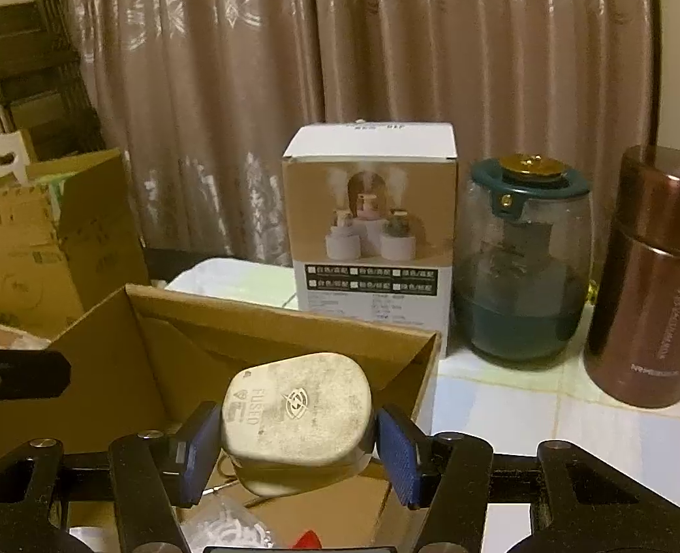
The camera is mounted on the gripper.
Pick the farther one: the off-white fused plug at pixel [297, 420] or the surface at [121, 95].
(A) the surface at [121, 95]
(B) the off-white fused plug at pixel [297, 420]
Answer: A
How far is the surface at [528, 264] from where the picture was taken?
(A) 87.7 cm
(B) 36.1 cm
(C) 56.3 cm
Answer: B
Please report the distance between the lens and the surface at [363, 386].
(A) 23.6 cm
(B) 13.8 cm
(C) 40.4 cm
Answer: B
